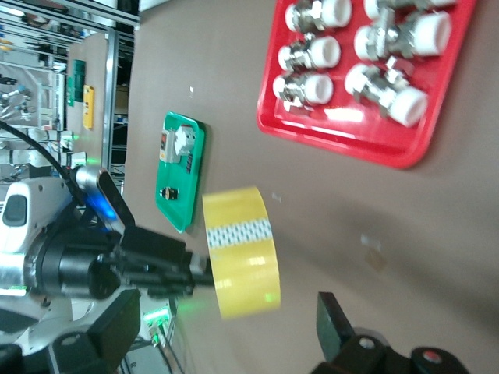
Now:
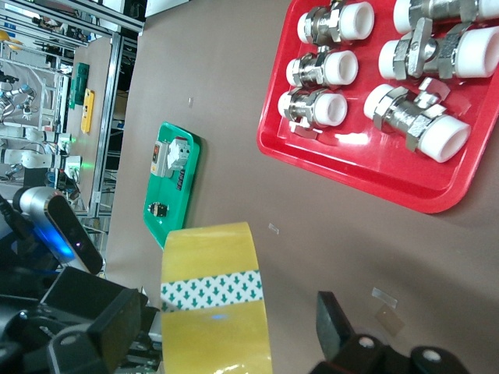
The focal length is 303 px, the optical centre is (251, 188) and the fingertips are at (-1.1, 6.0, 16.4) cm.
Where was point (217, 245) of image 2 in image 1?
[238, 203]
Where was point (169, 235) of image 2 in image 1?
[204, 199]
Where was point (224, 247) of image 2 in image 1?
[243, 205]
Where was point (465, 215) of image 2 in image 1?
[428, 167]
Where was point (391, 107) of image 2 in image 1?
[367, 84]
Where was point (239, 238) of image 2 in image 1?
[253, 199]
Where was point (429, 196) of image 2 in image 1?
[399, 155]
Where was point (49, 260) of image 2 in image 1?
[97, 222]
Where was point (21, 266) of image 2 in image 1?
[81, 226]
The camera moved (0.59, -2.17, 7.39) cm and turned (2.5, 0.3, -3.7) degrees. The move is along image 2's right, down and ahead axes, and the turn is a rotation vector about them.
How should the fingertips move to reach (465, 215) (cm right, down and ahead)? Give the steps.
Match in image 1: (428, 167)
Lens distortion: small
Without the rotation = (428, 167) rotated by (-2.5, -0.3, 3.7) degrees = (426, 192)
Shift in x = 426 - 465 = -39 px
Pixels from centre = 426 - 251 = 175 px
Depth = (focal length · move right - pixels from centre · move ahead) / shift = (303 · 0.59 - 175 · 7.39) / (-39) = (178.77 - 1293.25) / (-39) = -1114.48 / (-39) = 28.6 cm
Right of the camera ≈ 20.5 cm
Down from the camera ≈ 2.6 cm
From the fingertips = (right, down, depth) - fingertips = (20.5, 2.6, 28.6) - (-1.1, 6.0, 16.4) = (21.6, -3.4, 12.2) cm
Between the fingers? no
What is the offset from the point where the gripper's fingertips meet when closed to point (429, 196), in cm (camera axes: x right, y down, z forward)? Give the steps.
Match in image 1: (399, 155)
Lens distortion: small
Without the rotation = (399, 155) rotated by (-2.5, -0.3, 3.7) degrees = (398, 178)
Shift in x = 398 - 429 = -31 px
Pixels from centre = 398 - 251 = 147 px
Depth = (focal length · move right - pixels from centre · move ahead) / shift = (303 · 0.59 - 147 · 7.39) / (-31) = (178.77 - 1086.33) / (-31) = -907.56 / (-31) = 29.3 cm
Right of the camera = (x - centre x) · depth / focal length = (429 - 251) · 29.3 / 303 = 17.2 cm
Down from the camera = (y - centre y) · depth / focal length = (196 - 188) · 29.3 / 303 = 0.8 cm
From the fingertips = (right, down, depth) - fingertips = (17.2, 0.8, 29.3) - (-1.1, 6.0, 16.4) = (18.3, -5.2, 12.9) cm
Between the fingers? no
